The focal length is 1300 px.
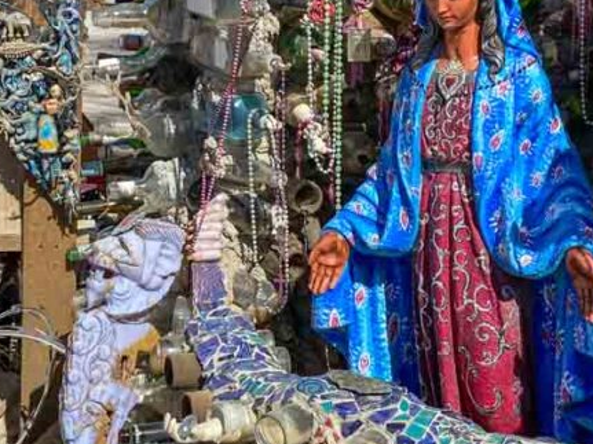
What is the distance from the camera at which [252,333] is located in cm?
508

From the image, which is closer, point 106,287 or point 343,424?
point 343,424

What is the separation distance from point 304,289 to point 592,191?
134 centimetres

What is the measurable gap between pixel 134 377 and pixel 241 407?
929mm

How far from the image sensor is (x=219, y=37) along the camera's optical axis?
5238 millimetres

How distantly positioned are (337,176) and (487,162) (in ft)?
2.81

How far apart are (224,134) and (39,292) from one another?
1.50 meters

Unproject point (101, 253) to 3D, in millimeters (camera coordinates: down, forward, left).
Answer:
(128, 5236, 791)

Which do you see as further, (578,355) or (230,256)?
(230,256)

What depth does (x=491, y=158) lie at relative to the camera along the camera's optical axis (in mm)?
4522

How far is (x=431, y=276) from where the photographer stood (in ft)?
15.4

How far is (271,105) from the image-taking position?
16.9 ft

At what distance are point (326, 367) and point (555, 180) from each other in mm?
1502

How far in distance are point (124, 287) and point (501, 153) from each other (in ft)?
5.45

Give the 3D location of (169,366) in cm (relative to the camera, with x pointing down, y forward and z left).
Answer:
(57, 512, 50)

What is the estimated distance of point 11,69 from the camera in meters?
5.90

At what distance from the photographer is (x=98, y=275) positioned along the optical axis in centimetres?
526

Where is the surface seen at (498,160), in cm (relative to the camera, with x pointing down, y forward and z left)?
(-21, 452, -70)

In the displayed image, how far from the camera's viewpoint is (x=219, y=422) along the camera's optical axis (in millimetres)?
4495

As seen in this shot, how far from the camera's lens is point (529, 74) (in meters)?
4.49
